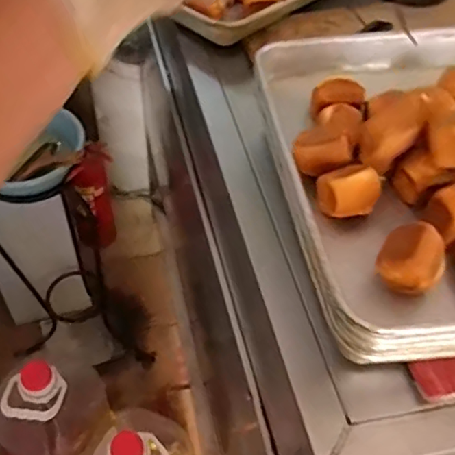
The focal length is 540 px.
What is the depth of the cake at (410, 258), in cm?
48.2
